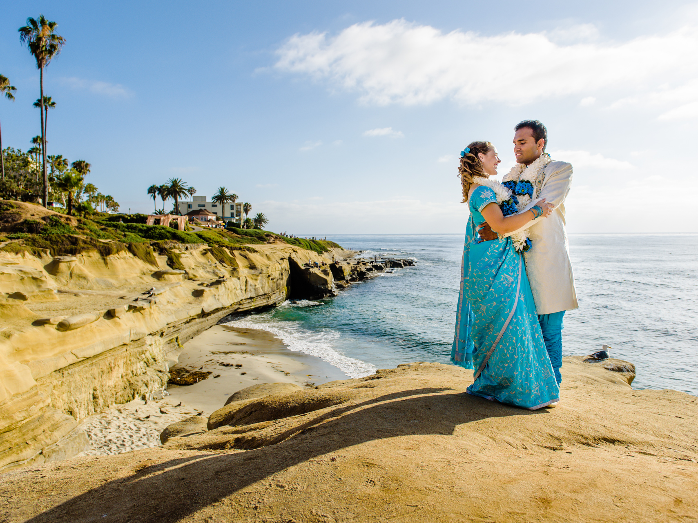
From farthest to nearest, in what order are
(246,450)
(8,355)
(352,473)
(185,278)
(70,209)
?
(70,209) > (185,278) > (8,355) > (246,450) > (352,473)

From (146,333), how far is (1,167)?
51458 mm

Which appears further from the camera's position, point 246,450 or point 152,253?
point 152,253

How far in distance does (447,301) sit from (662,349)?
12.5 metres

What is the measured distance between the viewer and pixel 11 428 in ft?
17.5

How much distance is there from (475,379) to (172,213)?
73.9m

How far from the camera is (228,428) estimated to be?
4.43 metres

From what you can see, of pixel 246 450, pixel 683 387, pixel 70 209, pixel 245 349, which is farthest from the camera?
pixel 70 209

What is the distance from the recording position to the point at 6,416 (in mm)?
5291

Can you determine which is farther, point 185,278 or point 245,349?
point 185,278

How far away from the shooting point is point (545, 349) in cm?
328

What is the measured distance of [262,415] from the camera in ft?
16.0

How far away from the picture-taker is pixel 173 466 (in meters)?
2.64

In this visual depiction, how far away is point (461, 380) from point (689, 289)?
106 feet

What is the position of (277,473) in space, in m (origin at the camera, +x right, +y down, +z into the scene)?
(-0.43, 1.29, 2.20)

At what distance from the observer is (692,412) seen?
151 inches

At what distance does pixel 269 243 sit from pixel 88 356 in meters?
35.9

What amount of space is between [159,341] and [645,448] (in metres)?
11.3

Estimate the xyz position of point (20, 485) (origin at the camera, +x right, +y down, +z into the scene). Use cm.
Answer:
(-231, 158, 259)

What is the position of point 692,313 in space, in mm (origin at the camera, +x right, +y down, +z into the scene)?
(18390, 2788, 18928)

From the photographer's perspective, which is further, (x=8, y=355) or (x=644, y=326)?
(x=644, y=326)

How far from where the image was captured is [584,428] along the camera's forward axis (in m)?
2.95

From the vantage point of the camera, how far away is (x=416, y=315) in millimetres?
20671
